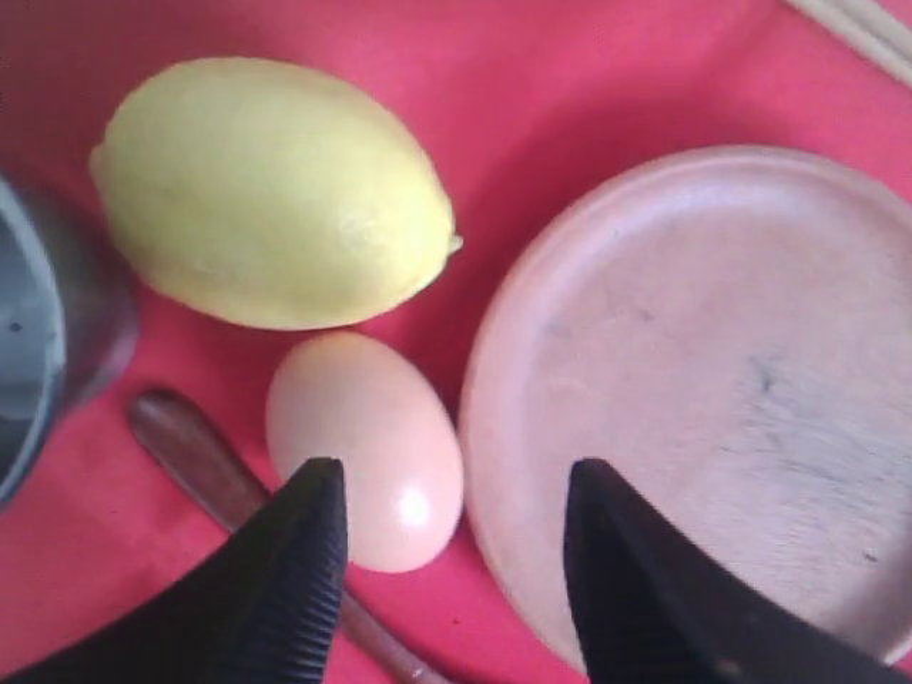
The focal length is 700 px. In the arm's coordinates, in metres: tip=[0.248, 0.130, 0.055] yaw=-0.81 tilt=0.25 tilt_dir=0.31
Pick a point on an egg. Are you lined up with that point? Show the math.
Egg: pixel (368, 449)
Where the gripper would land: (440, 449)
Error right in the picture ≈ -0.015 m
Error up in the picture ≈ 0.002 m
Picture right, in the arm's axes = (cos(yaw), sin(yaw)) = (cos(-0.81), sin(-0.81)) = (0.689, -0.724)
Picture up, in the arm's axes = (-sin(yaw), cos(yaw)) = (0.724, 0.689)
Move = error right × picture right + error up × picture up = -0.015 × (0.689, -0.724) + 0.002 × (0.724, 0.689) = (-0.009, 0.012) m
Goal = tip + move = (0.248, 0.130) + (-0.009, 0.012) = (0.239, 0.142) m
Distance to move = √((-0.009)² + 0.012²) = 0.015 m
Lined up (within 0.02 m)? 0.015 < 0.02, so yes
